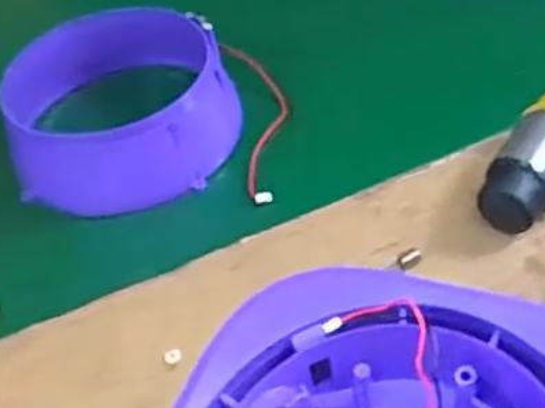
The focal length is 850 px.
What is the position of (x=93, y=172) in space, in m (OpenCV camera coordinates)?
(-0.092, -0.018, 0.471)

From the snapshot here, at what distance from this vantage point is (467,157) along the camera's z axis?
0.438 m

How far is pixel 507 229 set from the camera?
0.398 metres

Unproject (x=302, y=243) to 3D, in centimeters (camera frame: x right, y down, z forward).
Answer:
(1.5, 1.9, 42.4)

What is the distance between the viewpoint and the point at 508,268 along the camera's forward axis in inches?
15.45

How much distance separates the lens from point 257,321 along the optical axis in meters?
0.277

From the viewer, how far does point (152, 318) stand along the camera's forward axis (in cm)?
40.3

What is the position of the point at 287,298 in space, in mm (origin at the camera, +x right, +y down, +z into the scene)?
(6, 30, 281)

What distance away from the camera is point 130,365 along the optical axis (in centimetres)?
39.0

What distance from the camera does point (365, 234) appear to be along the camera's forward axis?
1.394 ft

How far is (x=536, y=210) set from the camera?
38.7 cm

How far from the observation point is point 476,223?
1.351ft
